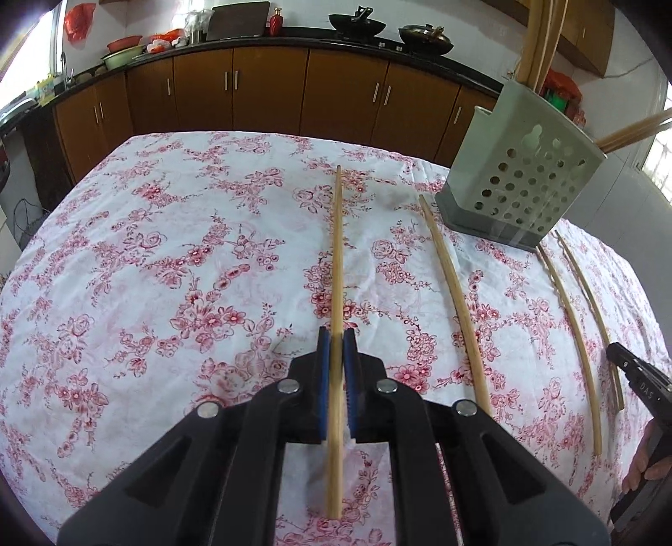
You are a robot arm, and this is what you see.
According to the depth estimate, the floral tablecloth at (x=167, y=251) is 14.6 centimeters from the camera.
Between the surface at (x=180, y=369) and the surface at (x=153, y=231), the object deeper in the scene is the surface at (x=153, y=231).
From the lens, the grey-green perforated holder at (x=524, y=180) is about 16.1 centimeters away.
